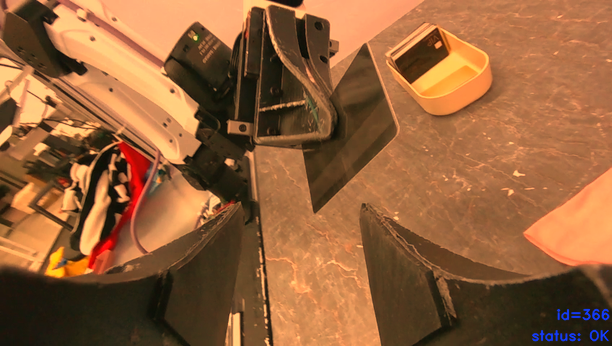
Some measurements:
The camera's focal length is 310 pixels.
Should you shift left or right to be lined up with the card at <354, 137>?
The lateral correction needed for the card at <354, 137> is to the right.
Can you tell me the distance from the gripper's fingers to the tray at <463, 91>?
Distance from the fingertips to the tray at <463, 91>: 14.6 inches.
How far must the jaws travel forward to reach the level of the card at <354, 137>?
The remaining forward travel before the fingers are even with the card at <354, 137> is 1.1 inches.
